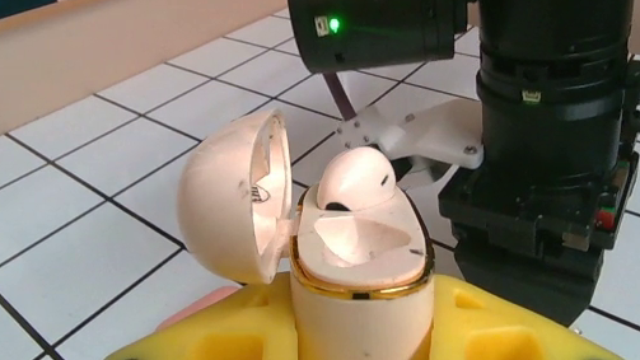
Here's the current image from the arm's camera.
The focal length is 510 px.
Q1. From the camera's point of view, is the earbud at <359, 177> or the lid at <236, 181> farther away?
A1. earbud

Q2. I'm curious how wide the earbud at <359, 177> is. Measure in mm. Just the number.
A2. 15

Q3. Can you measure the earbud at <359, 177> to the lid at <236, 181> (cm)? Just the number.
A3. 3.3

